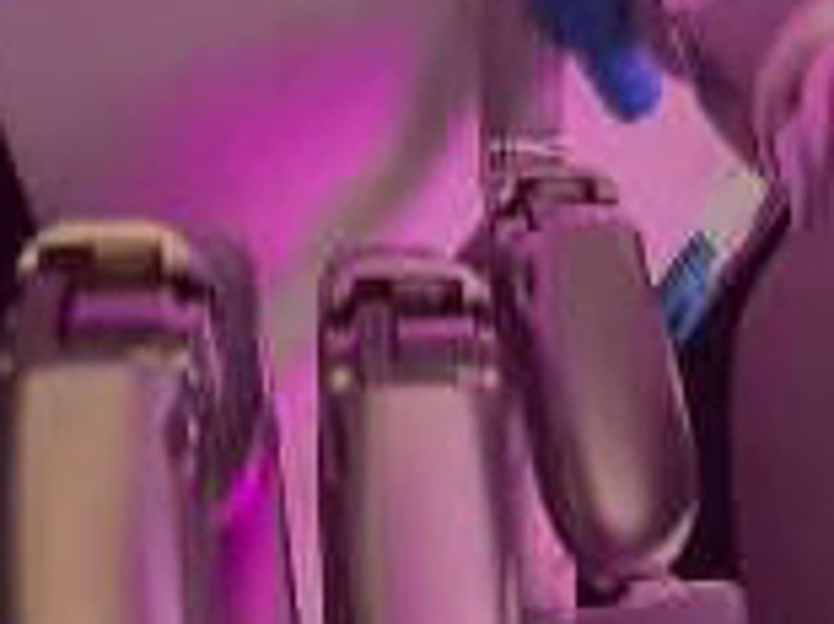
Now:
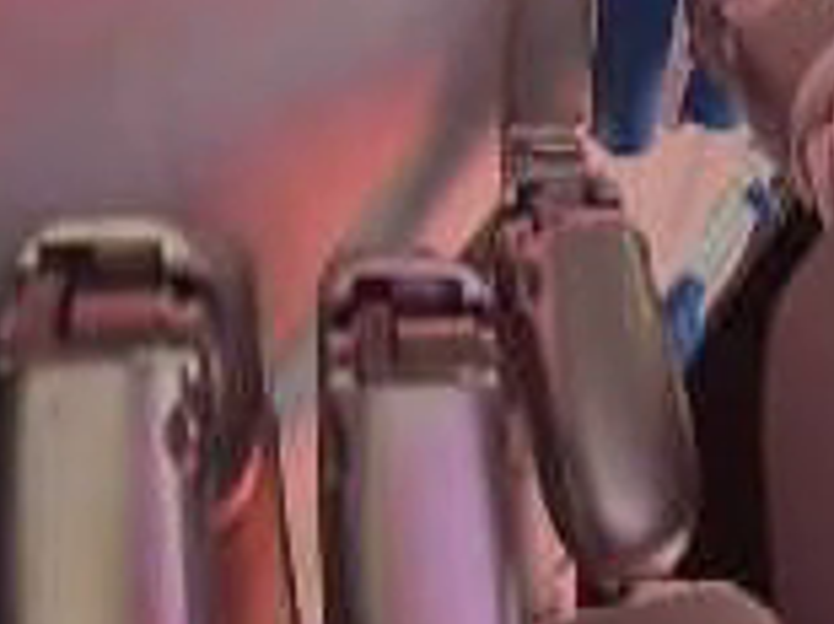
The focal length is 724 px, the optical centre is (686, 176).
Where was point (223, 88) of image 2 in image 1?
out of view
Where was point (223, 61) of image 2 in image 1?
out of view
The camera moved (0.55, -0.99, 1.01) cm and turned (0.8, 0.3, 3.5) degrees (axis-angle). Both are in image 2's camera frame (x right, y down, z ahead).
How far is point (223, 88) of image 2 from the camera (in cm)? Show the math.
Same point in image 1: out of view, so can't triangulate
Depth ~ 8.0 cm
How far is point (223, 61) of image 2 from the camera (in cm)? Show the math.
Same point in image 1: out of view, so can't triangulate
Depth ~ 7.8 cm
